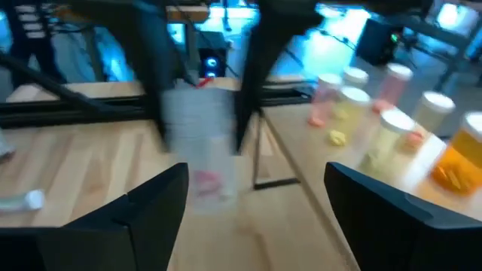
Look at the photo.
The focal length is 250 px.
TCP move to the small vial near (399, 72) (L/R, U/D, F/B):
Right 184 mm, then up 20 mm, then forward 206 mm
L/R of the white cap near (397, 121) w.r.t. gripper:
Right
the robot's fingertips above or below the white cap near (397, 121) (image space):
Below
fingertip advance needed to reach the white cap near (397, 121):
101 mm
